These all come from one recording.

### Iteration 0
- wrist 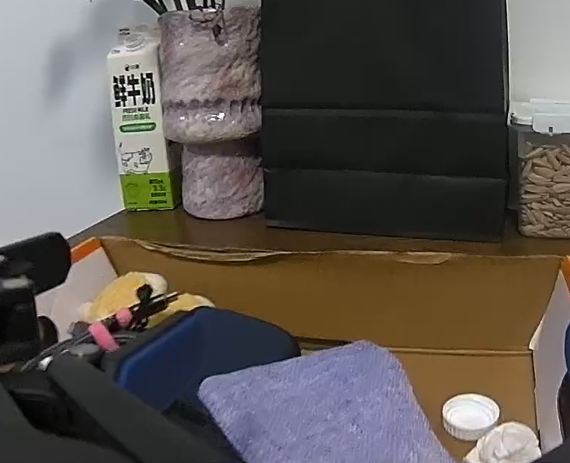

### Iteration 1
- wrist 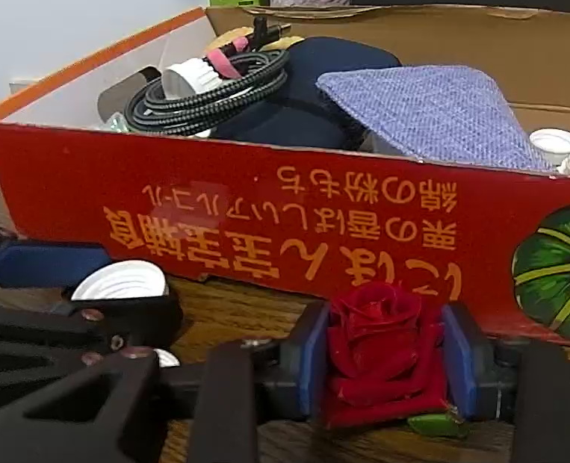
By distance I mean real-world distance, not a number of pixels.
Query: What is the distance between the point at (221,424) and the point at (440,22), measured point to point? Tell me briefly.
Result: I'd say 0.338 meters.
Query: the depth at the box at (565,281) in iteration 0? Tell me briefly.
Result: 0.289 meters, roughly.
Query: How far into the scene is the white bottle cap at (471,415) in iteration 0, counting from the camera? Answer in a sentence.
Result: The white bottle cap at (471,415) in iteration 0 sits about 0.271 meters away.
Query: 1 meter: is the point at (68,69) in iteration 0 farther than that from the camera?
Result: Nope.
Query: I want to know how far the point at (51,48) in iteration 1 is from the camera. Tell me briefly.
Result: 1.115 meters.
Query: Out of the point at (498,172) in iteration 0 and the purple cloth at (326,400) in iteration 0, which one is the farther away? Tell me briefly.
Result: Looks like the point at (498,172) in iteration 0.
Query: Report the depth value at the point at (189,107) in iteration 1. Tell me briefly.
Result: 0.251 meters.
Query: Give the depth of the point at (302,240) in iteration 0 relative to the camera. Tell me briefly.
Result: Depth: 0.575 meters.
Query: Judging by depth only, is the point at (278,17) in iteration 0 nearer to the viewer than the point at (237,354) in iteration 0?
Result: Nope.
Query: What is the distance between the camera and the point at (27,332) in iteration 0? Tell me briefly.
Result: Close to 0.150 meters.
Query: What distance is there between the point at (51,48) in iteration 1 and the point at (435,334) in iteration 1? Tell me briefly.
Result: About 1.204 meters.
